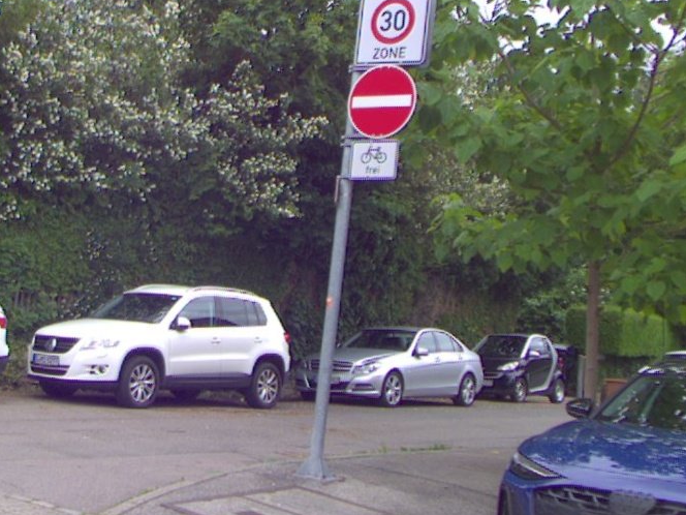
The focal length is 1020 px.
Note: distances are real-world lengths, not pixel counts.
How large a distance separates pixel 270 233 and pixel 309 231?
77 cm

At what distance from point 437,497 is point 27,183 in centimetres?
823

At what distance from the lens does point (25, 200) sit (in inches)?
560

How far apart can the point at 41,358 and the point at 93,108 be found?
12.0 feet

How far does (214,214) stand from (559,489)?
10.8 meters

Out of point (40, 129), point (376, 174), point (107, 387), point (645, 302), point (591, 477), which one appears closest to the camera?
point (591, 477)

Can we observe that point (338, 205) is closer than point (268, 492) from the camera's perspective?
No

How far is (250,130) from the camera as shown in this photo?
1646 cm

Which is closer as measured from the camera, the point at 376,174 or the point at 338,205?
the point at 376,174

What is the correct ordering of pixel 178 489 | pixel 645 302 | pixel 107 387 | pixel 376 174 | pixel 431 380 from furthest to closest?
1. pixel 431 380
2. pixel 107 387
3. pixel 645 302
4. pixel 376 174
5. pixel 178 489

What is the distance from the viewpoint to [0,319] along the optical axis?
1158 cm

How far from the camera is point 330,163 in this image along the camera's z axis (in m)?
17.2

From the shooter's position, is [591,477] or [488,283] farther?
[488,283]

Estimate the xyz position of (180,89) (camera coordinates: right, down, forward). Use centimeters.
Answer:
(-269, -266, 1673)

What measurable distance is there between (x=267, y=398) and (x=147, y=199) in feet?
11.6

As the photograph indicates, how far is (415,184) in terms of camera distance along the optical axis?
20484 mm

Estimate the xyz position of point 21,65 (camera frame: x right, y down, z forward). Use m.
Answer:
(-4.27, -2.48, 13.20)

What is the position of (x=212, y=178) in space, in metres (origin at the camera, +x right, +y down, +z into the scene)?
(-2.06, -1.20, 16.04)

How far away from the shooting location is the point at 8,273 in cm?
1399

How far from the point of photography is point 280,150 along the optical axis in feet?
52.7

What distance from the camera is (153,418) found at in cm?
1197

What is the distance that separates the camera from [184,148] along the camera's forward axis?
15.8 metres

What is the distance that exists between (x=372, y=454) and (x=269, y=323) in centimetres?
434
